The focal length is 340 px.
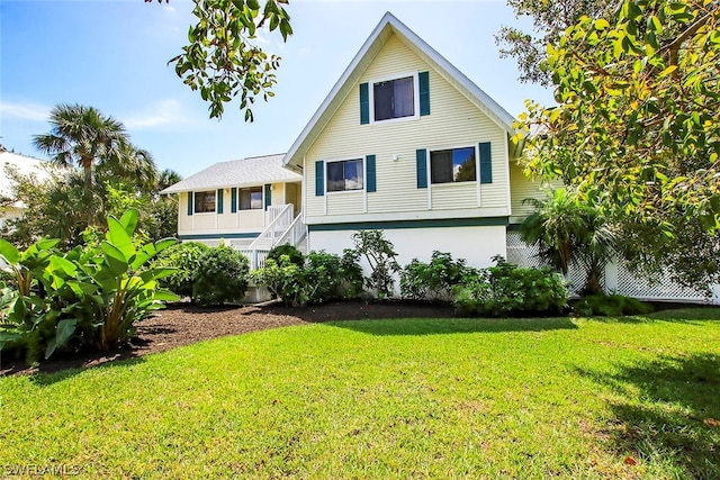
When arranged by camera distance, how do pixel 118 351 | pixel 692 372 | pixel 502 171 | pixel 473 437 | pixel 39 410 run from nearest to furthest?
pixel 473 437
pixel 39 410
pixel 692 372
pixel 118 351
pixel 502 171

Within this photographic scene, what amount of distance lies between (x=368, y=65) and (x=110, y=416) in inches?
461

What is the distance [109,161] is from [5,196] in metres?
6.22

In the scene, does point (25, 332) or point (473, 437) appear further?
point (25, 332)

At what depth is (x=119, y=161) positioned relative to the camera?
1580 centimetres

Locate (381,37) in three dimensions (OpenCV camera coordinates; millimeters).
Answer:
(712, -6576, 11148)

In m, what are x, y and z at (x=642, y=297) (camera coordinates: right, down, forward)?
(8.68, 1.76, 10.53)

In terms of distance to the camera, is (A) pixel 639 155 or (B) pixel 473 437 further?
(A) pixel 639 155

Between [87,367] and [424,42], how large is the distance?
11.3 metres

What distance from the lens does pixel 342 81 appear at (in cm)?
1138

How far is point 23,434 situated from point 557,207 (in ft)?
37.0

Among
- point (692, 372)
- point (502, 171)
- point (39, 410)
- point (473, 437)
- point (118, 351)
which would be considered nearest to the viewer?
point (473, 437)

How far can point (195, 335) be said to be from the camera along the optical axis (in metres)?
6.34

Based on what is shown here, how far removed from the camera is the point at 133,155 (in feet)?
55.7

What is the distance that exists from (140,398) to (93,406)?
1.24 feet

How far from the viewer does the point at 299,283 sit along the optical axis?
9.73m

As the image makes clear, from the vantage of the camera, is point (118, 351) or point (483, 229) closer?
point (118, 351)

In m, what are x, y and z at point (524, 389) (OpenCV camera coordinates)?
(1.77, 1.60, 3.68)

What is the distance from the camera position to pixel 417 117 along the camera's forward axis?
11.2 metres

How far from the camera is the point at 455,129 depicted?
10.8 metres

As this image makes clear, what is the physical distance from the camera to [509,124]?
9648mm

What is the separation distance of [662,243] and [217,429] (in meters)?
5.68

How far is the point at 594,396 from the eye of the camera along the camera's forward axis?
11.5 feet
